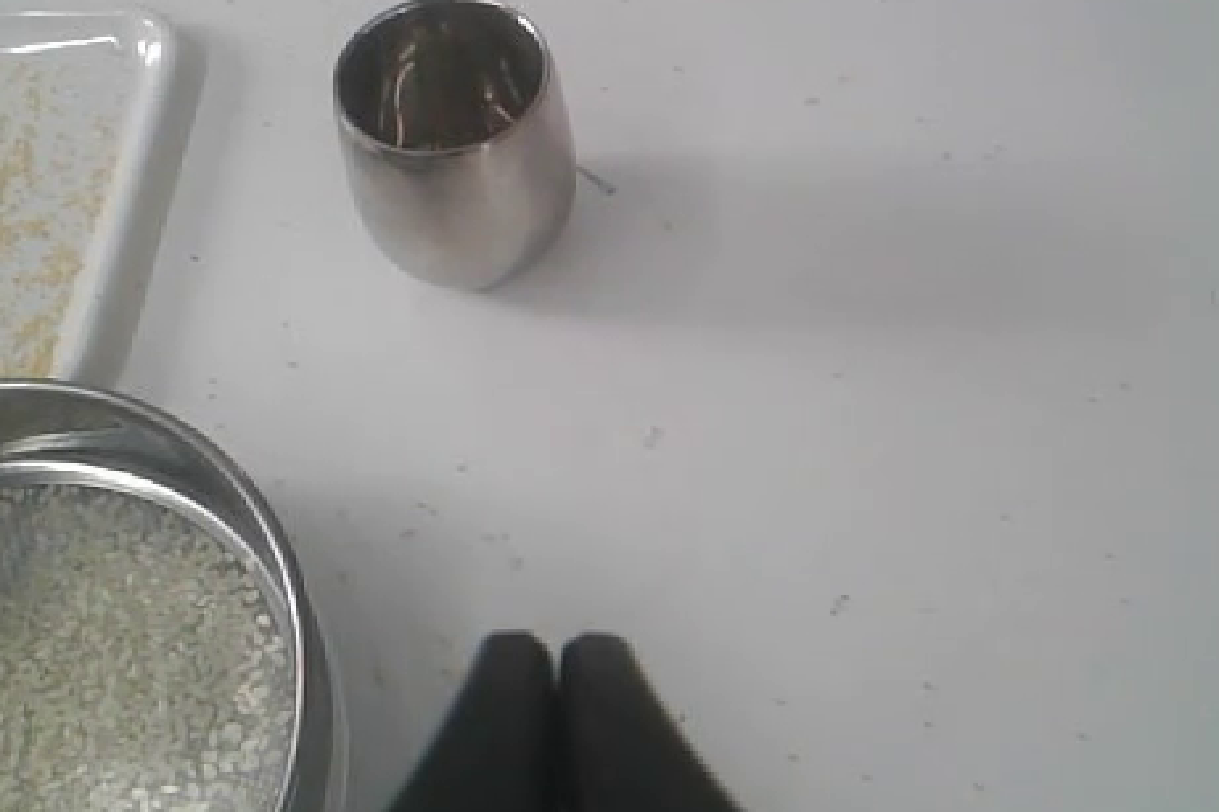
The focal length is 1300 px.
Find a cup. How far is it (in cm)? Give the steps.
Position in the image: (448, 101)
Opposite edges: (348, 169), (564, 115)
Apparent size = √((564 − 348)² + (169 − 115)²) = 223 px
Actual size ≈ 6.9 cm
Depth = focal length × actual size / apparent size = 1300 × 6.9 / 223 = 40.2 cm
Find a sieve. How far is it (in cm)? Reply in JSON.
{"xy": [14, 739], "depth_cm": 33.1}
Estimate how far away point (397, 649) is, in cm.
37.9
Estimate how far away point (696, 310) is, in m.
0.437
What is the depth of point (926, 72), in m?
0.488
